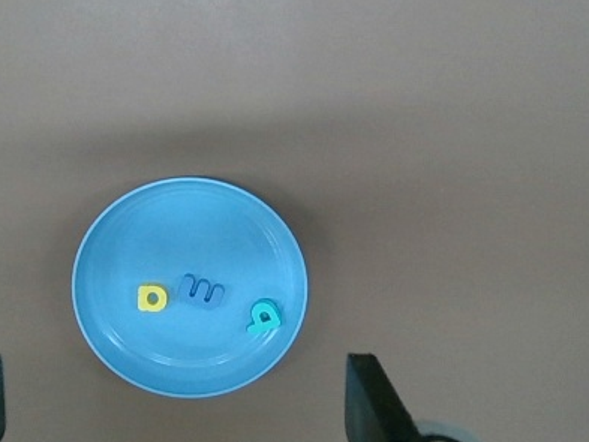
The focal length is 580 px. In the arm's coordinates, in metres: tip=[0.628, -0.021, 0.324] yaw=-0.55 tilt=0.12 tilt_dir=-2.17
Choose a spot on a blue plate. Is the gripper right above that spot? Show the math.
Blue plate: pixel (189, 282)
Where the gripper would land: (202, 139)
Error right in the image ~ -0.014 m
Error up in the image ~ -0.123 m
Image right, in the arm's axes = (cos(yaw), sin(yaw)) = (cos(-0.55), sin(-0.55)) = (0.853, -0.523)
Image up, in the arm's axes = (-sin(yaw), cos(yaw)) = (0.523, 0.853)
Move = error right * image right + error up * image up = -0.014 * (0.853, -0.523) + (-0.123) * (0.523, 0.853) = (-0.076, -0.098) m
New position = tip + move = (0.628, -0.021) + (-0.076, -0.098) = (0.552, -0.119) m
Length of the move = sqrt((-0.076)**2 + (-0.098)**2) = 0.124 m
Lined up (within 0.02 m)? 0.124 >= 0.02, so no
